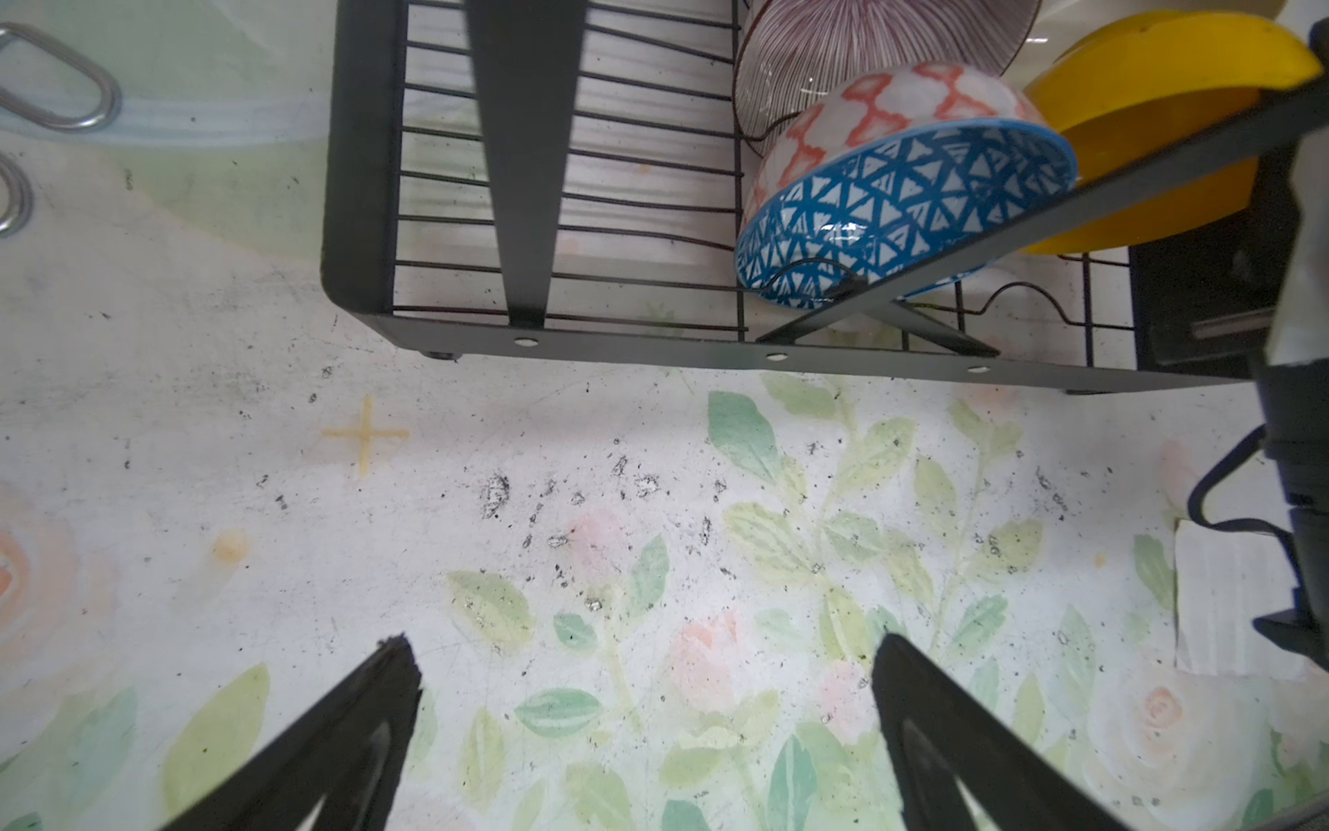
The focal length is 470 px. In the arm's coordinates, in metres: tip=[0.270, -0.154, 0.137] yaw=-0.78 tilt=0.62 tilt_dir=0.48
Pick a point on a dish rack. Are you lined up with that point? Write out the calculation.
Dish rack: at (537, 237)
Going straight down, the gripper lands at: (587, 553)
Error right in the image ~ -0.024 m
Error up in the image ~ 0.089 m
Image right, in the arm's axes = (cos(yaw), sin(yaw)) = (cos(-0.78), sin(-0.78)) = (0.711, -0.703)
Image up, in the arm's axes = (-sin(yaw), cos(yaw)) = (0.703, 0.711)
Move = error right * image right + error up * image up = -0.024 * (0.711, -0.703) + 0.089 * (0.703, 0.711) = (0.046, 0.080) m
Goal = tip + move = (0.270, -0.154) + (0.046, 0.080) = (0.316, -0.074) m
Distance to move = sqrt(0.046**2 + 0.080**2) = 0.092 m
Lined up (within 0.02 m)? 0.092 >= 0.02, so no
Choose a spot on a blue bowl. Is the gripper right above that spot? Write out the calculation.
Blue bowl: at (819, 232)
Going straight down, the gripper lands at: (587, 553)
Error right in the image ~ 0.091 m
Error up in the image ~ 0.128 m
Image right, in the arm's axes = (cos(yaw), sin(yaw)) = (cos(-0.78), sin(-0.78)) = (0.711, -0.703)
Image up, in the arm's axes = (-sin(yaw), cos(yaw)) = (0.703, 0.711)
Move = error right * image right + error up * image up = 0.091 * (0.711, -0.703) + 0.128 * (0.703, 0.711) = (0.155, 0.027) m
Goal = tip + move = (0.270, -0.154) + (0.155, 0.027) = (0.425, -0.127) m
Distance to move = sqrt(0.155**2 + 0.027**2) = 0.157 m
Lined up (within 0.02 m)? 0.157 >= 0.02, so no
